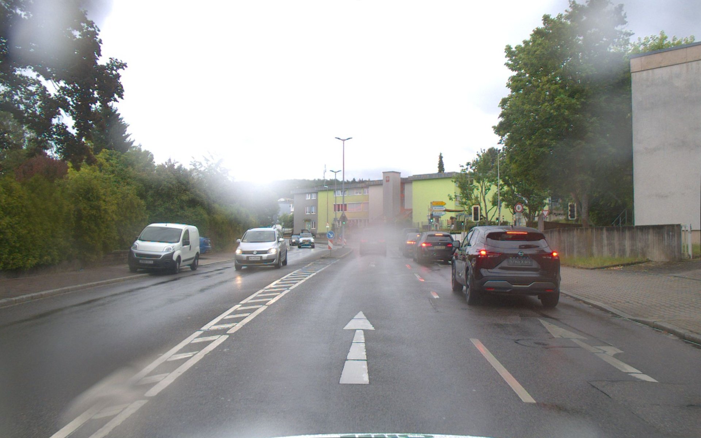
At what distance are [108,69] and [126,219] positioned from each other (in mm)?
8584

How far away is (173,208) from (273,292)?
2227 cm

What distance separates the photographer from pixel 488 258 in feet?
37.8

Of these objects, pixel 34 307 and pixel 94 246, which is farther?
pixel 94 246

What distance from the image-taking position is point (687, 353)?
762 centimetres

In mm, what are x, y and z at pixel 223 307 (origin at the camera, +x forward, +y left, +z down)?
(10839, 2437, 1613)

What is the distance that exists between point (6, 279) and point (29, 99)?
235 inches

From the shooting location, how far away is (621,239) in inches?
851

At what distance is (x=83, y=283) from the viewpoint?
16.2m

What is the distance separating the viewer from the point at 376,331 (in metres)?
8.42

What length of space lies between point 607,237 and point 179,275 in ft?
51.7

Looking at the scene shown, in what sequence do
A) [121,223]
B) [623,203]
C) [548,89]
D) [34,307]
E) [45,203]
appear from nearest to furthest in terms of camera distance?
[34,307], [45,203], [121,223], [548,89], [623,203]

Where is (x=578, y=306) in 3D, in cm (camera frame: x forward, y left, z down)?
(1151, -433, 170)

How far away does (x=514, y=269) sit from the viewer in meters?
11.3

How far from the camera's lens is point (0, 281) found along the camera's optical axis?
52.6 feet

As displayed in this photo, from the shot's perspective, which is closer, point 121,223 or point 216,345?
point 216,345

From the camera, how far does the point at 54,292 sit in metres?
14.1

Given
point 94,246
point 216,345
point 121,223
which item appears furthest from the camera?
point 121,223

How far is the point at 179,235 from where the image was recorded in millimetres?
22435

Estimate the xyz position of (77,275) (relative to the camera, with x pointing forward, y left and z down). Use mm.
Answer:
(18547, 8761, 1790)

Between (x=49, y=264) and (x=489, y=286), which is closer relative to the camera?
(x=489, y=286)

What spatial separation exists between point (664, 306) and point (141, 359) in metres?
9.82

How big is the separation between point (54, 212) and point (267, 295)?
907 cm
